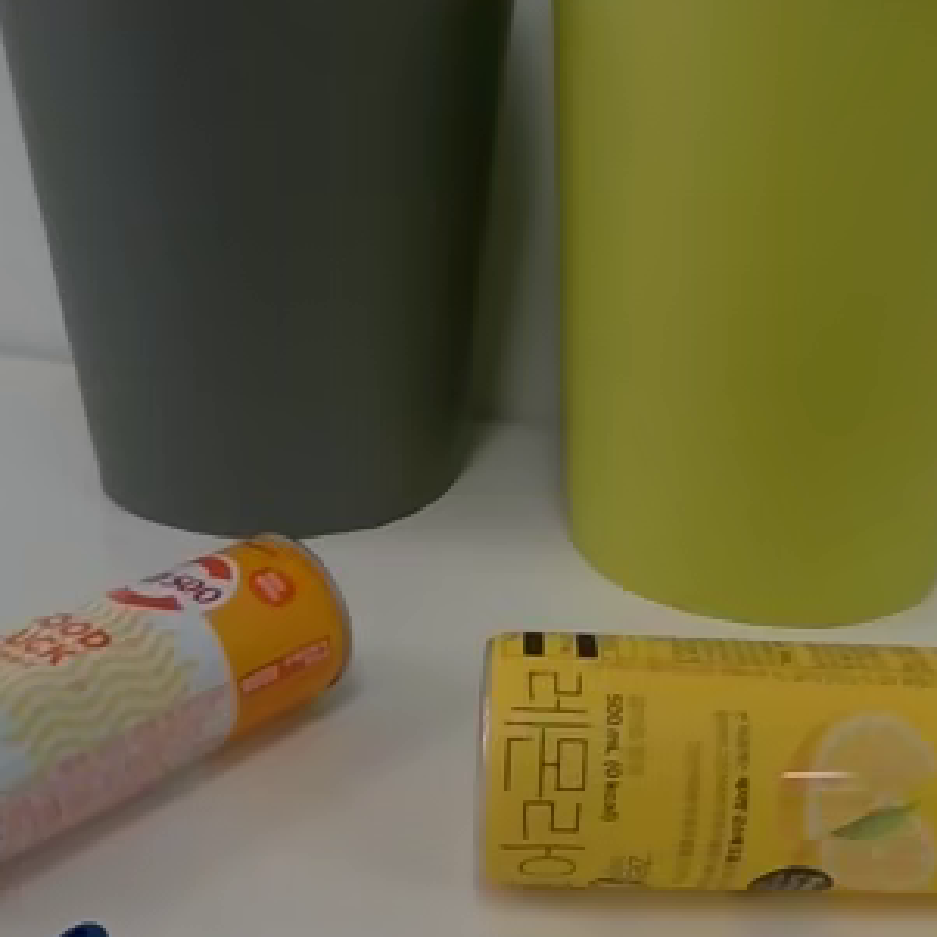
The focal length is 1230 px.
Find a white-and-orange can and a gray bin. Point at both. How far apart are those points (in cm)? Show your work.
White-and-orange can: at (82, 708), depth ≈ 30.3 cm
Gray bin: at (247, 191), depth ≈ 41.7 cm
Difference in the image plane ≈ 16.7 cm
Depth difference = 41.7 − 30.3 = 11.4 cm
Straight-line distance = √(difference in the image plane² + depth difference²) = √(16.7² + 11.4²) = 20.2 cm
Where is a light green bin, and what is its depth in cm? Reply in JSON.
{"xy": [817, 256], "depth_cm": 38.2}
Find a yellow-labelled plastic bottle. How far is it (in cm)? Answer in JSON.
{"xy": [857, 770], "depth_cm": 29.0}
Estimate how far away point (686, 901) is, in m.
0.319
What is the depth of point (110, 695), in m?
0.309
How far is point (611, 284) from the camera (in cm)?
42.1
